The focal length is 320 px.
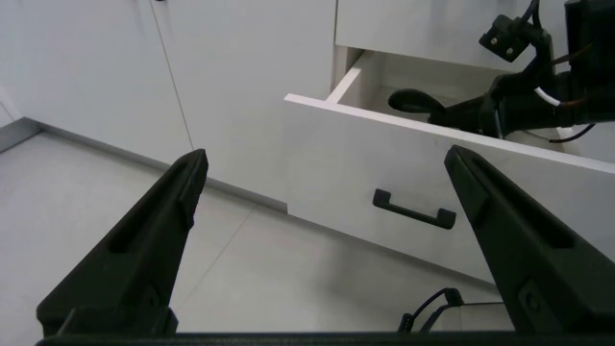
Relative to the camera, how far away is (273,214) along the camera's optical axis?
887mm

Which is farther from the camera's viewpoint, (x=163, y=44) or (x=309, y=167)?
(x=163, y=44)

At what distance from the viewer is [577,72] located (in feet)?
0.950

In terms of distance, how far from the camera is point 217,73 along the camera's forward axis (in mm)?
641

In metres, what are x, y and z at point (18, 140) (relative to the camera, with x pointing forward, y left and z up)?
(1.111, 1.034, 0.142)

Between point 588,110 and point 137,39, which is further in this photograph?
point 137,39

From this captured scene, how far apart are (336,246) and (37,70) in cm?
97.5

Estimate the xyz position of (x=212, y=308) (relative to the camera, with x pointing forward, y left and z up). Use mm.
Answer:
(712, 216, -293)

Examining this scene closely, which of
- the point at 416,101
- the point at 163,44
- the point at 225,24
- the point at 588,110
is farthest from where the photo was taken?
the point at 163,44

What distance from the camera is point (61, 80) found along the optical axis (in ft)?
2.847

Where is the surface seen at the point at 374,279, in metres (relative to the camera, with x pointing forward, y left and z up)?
(0.753, -0.159, -0.238)

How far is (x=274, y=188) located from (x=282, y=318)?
0.988 ft

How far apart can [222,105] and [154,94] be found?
19.9cm

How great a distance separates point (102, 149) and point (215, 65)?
27.64 inches

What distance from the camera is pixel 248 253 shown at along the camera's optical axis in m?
0.805

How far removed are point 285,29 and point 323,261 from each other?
53.4 centimetres

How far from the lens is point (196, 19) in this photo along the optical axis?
0.584 metres

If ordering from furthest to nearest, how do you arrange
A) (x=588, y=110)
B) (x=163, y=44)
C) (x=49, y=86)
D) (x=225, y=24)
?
(x=49, y=86)
(x=163, y=44)
(x=225, y=24)
(x=588, y=110)

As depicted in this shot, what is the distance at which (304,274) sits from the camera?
0.764 meters

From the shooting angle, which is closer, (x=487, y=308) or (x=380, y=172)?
(x=380, y=172)

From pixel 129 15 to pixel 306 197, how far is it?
546mm

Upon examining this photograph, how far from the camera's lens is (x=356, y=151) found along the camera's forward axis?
14.95 inches

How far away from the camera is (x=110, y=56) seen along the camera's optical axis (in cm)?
73.3
